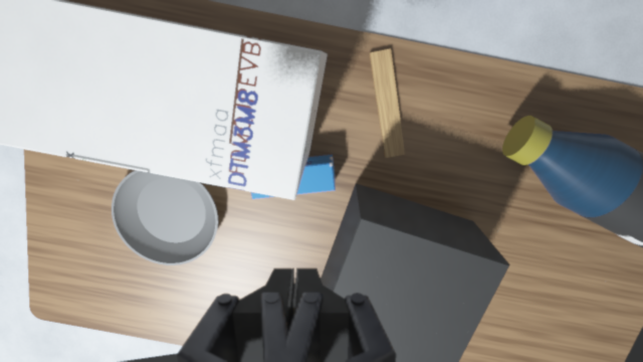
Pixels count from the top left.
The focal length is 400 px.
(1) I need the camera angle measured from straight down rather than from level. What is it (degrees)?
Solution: 17
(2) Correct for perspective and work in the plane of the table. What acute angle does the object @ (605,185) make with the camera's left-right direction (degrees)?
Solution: 27
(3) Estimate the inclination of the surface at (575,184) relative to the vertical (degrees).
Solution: 54
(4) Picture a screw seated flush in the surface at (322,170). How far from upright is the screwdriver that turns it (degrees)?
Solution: 1
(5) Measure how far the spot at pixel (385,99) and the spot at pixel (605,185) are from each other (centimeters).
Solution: 14.8
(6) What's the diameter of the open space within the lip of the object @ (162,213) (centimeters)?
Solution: 7.8
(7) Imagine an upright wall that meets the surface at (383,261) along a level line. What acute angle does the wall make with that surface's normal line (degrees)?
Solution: 0
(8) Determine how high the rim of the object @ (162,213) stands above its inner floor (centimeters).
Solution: 1.3
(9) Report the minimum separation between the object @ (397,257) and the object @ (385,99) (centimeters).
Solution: 2.7
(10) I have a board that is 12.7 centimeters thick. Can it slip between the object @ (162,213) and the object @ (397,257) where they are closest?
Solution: no
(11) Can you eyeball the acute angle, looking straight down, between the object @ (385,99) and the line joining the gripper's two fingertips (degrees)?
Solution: 79
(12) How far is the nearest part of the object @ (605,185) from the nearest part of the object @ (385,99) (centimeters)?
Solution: 6.6
